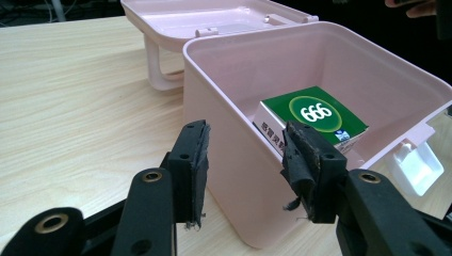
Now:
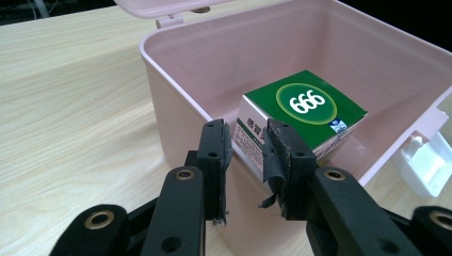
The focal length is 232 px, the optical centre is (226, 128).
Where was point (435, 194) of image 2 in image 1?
[420, 194]
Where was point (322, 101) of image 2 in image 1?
[329, 113]
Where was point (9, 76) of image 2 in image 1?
[43, 70]
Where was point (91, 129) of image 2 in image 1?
[116, 123]
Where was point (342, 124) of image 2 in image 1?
[346, 134]
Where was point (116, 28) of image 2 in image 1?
[140, 34]
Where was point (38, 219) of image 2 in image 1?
[70, 197]
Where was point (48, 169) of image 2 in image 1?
[78, 155]
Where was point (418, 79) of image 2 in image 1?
[412, 101]
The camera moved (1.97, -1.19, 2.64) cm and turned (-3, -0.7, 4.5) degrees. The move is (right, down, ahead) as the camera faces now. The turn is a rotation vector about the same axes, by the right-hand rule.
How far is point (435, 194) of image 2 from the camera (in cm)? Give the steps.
Match in image 1: (420, 194)
Lens distortion: small
Without the rotation = (420, 194) rotated by (3, 0.7, -4.5) degrees = (427, 166)
Shift in y = 166 - 194 = -28 px
Pixels from centre = 166 - 128 = 38 px
Depth = (focal length × move down - pixels from centre × move ahead) / shift = (232 × (-1.19) - 38 × 2.64) / (-28) = (-276.08 - 100.32) / (-28) = -376.4 / (-28) = 13.4 cm
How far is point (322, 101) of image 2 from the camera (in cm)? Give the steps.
Match in image 1: (329, 113)
Lens distortion: small
Without the rotation = (329, 113) rotated by (3, 0.7, -4.5) degrees = (331, 92)
Shift in x = 331 - 322 = 9 px, too small to triangulate
Depth ≈ 20.7 cm
